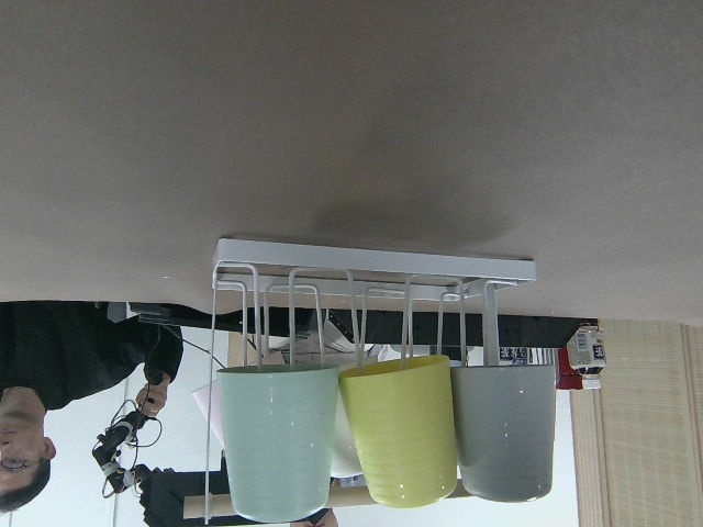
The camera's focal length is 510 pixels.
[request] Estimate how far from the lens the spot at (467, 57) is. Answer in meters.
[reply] 0.131 m
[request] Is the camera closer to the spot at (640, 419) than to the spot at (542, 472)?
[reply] Nope
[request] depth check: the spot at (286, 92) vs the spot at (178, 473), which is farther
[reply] The spot at (178, 473)
